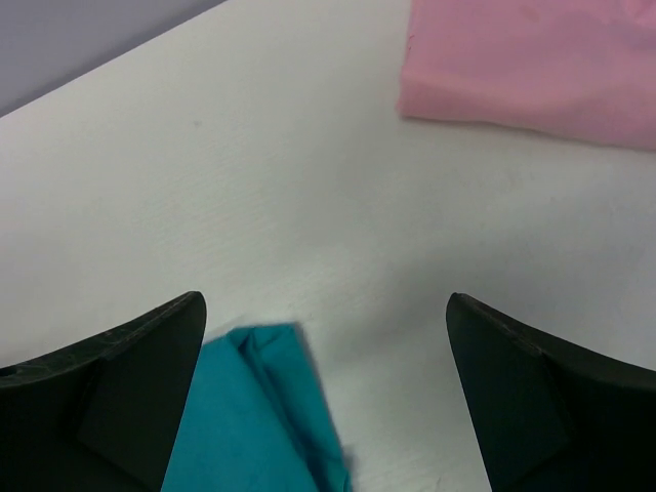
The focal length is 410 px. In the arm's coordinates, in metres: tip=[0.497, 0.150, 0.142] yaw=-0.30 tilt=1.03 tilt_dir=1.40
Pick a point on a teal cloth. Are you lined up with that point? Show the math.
Teal cloth: at (256, 433)
Where the gripper would land if it went straight down: (360, 301)
Offset right in the picture ~ -0.068 m
Offset up in the picture ~ -0.087 m
Picture right, in the arm's axes = (cos(yaw), sin(yaw)) = (cos(-0.30), sin(-0.30)) = (0.955, -0.296)
Picture up, in the arm's axes = (-sin(yaw), cos(yaw)) = (0.296, 0.955)
Move = offset right * picture right + offset up * picture up = -0.068 * (0.955, -0.296) + (-0.087) * (0.296, 0.955) = (-0.091, -0.063) m
Goal = tip + move = (0.497, 0.150) + (-0.091, -0.063) = (0.406, 0.087) m
Length of the move = sqrt((-0.091)**2 + (-0.063)**2) = 0.111 m
Lined up (within 0.02 m)? 0.111 >= 0.02, so no
